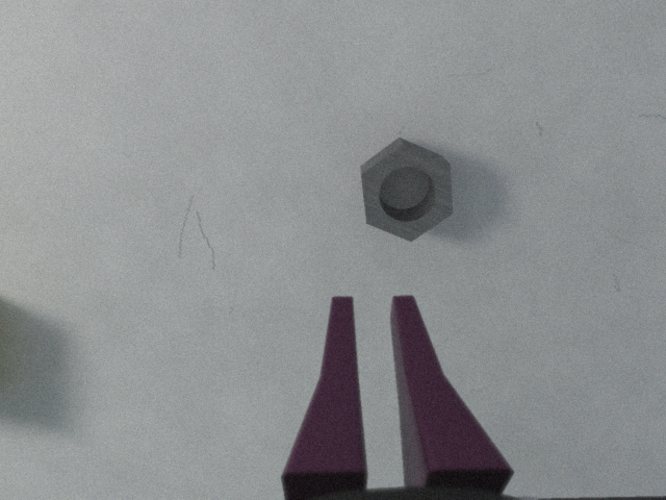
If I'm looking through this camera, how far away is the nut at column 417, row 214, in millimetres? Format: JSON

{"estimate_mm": 197}

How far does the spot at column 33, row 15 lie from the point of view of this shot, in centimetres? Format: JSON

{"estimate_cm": 18.8}

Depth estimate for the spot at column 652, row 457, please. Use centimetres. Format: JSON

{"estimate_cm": 24.7}

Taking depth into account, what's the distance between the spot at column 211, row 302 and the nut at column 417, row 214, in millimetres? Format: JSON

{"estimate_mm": 97}

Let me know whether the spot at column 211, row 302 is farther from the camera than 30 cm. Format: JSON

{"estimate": false}

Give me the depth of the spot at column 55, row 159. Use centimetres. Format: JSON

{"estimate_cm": 20.6}

